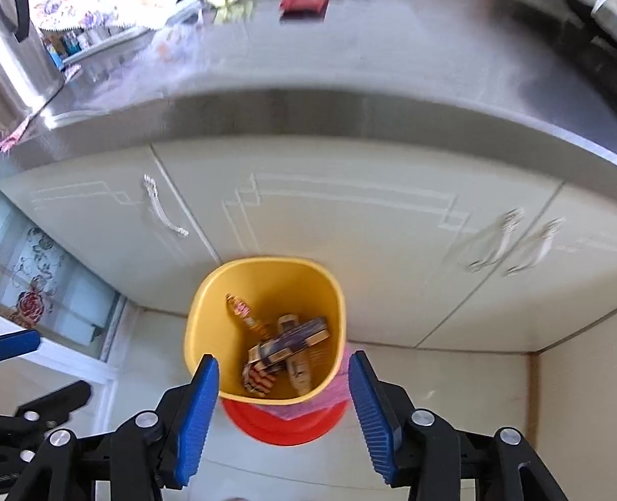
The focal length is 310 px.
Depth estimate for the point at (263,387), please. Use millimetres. 538
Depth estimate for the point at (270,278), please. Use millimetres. 501
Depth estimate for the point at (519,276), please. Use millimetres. 391
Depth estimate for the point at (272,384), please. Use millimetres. 545
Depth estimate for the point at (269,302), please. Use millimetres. 564
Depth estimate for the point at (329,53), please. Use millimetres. 228
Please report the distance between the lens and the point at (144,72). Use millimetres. 259
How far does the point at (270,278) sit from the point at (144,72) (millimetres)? 361
